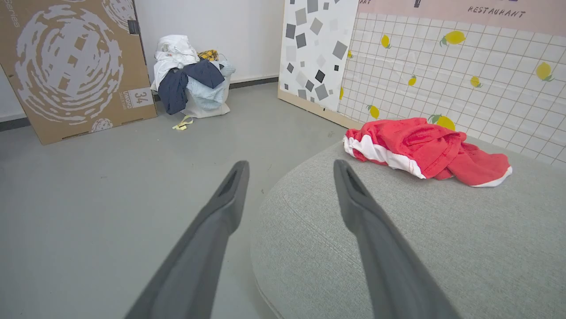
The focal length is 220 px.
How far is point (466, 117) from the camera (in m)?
0.88
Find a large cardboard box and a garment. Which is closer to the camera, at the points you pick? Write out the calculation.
Large cardboard box: at (73, 63), depth ≈ 92.6 cm
Garment: at (409, 144), depth ≈ 36.5 cm
Depths: 36.5 < 92.6
Answer: garment
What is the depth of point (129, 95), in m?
1.13
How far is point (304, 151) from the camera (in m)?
1.09
